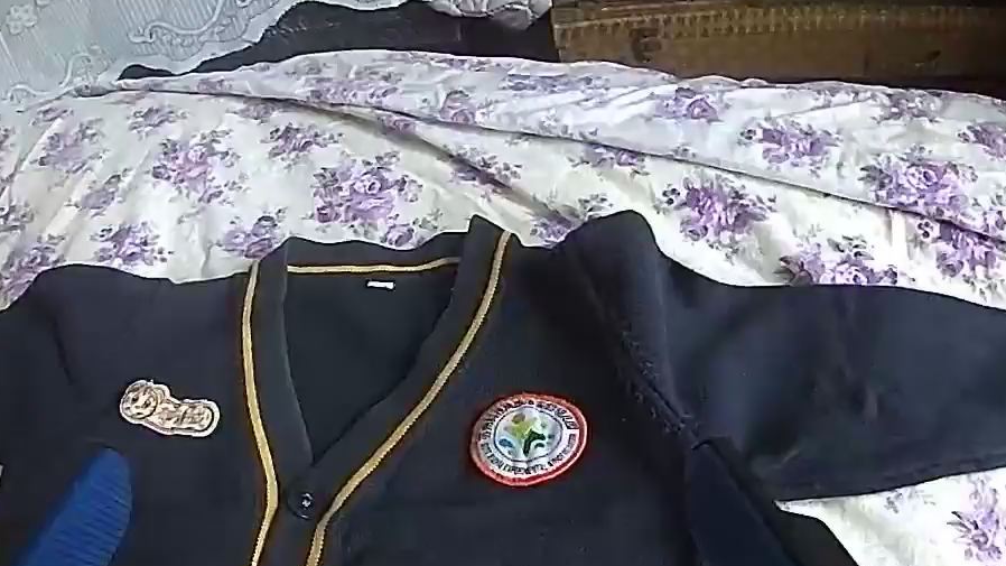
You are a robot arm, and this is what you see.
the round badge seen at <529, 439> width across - 51 mm
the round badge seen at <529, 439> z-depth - 278 mm
